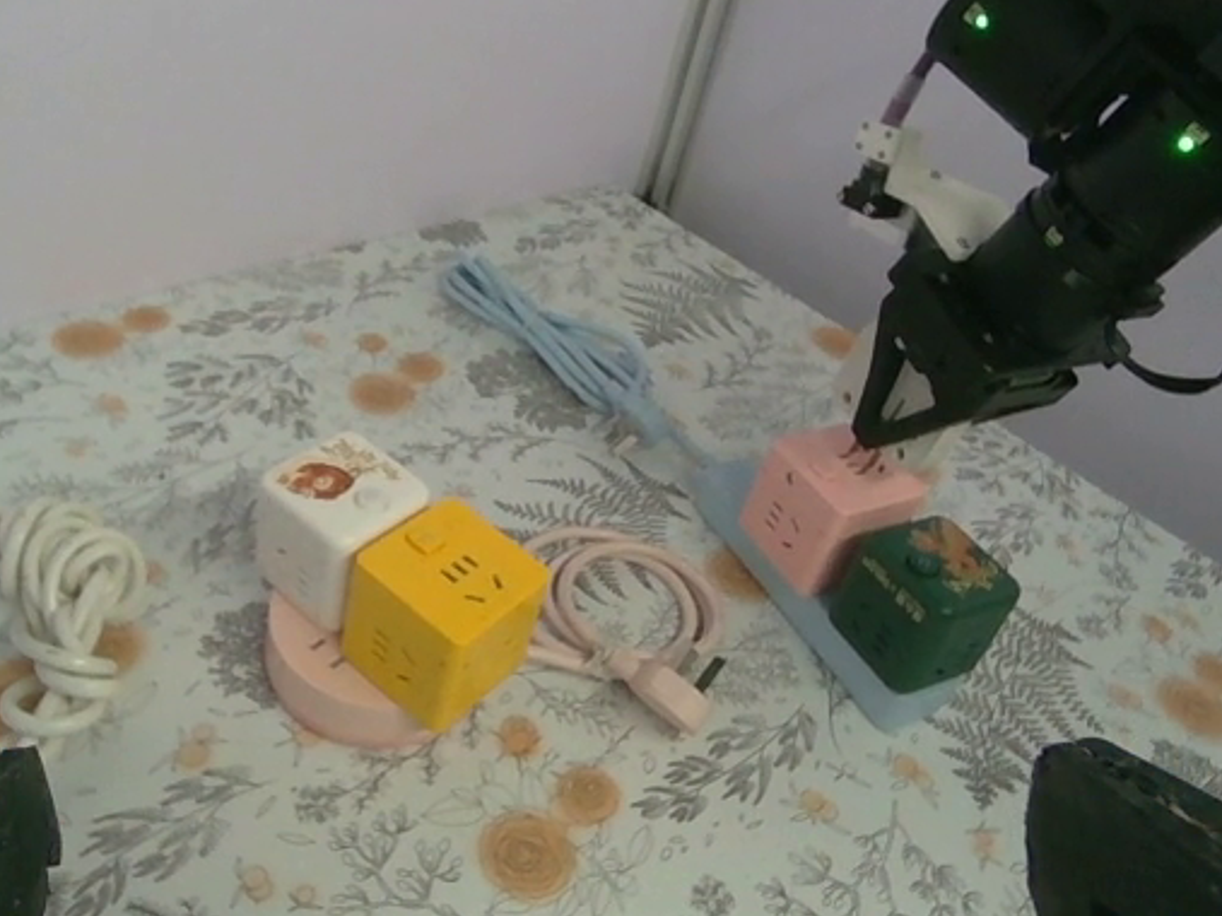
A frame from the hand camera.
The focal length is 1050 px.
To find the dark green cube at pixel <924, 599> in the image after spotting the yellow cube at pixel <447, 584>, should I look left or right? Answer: Right
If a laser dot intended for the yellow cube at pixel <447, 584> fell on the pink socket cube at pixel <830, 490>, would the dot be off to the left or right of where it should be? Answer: Right
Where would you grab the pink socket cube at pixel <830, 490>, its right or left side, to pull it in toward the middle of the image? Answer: Left
